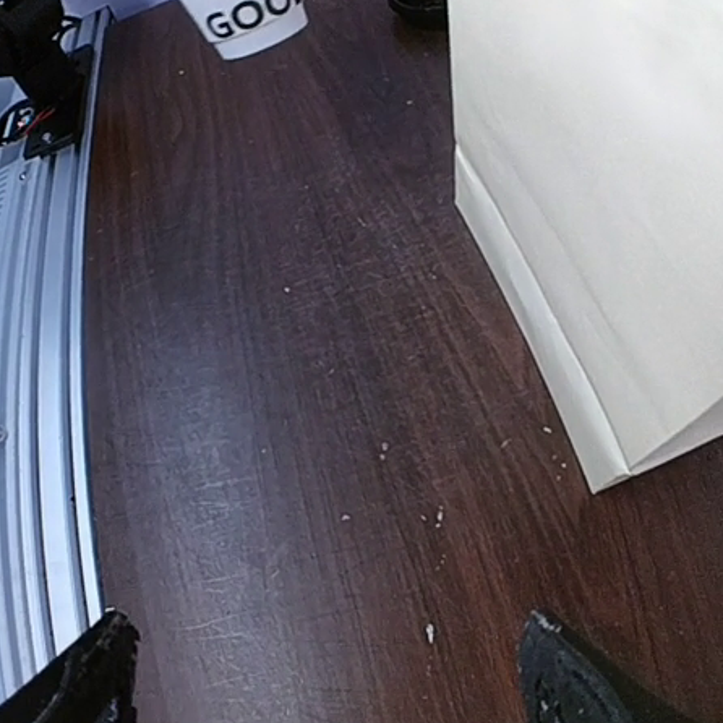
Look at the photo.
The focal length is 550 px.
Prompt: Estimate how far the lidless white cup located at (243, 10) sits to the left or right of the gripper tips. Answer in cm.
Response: Left: 4.6 centimetres.

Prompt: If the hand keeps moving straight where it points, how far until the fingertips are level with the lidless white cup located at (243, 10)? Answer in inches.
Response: 10.4 inches.

